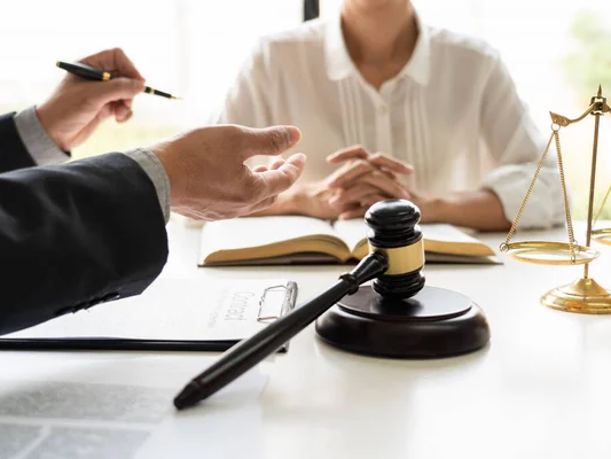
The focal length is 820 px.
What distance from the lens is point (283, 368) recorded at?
0.75 m

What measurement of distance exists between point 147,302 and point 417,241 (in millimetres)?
336

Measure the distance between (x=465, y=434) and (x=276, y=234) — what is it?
2.49 ft

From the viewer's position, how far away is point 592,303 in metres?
0.95

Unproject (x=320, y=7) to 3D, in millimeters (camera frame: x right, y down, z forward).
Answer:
(51, -763, 2804)

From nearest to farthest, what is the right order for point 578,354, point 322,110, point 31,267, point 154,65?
1. point 31,267
2. point 578,354
3. point 322,110
4. point 154,65

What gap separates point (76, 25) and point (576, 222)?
203cm

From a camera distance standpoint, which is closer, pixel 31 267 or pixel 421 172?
pixel 31 267

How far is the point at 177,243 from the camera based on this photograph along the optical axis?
1480 millimetres

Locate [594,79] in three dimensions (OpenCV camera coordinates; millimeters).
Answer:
(1266, -655, 3566)

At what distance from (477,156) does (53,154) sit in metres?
1.15

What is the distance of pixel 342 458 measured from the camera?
22.2 inches

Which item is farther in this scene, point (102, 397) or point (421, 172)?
point (421, 172)

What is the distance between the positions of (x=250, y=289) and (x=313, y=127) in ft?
3.36

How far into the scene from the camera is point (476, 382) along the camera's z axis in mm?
714

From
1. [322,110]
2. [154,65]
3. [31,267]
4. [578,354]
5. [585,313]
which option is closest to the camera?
[31,267]

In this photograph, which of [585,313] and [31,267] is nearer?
[31,267]

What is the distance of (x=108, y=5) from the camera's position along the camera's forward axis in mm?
2947

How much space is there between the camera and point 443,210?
1.57 meters

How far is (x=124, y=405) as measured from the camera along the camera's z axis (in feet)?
2.14

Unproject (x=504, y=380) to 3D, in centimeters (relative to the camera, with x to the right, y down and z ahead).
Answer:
(18, 13, 72)

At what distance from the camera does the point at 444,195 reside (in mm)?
1635

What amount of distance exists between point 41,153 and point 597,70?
2.94 m
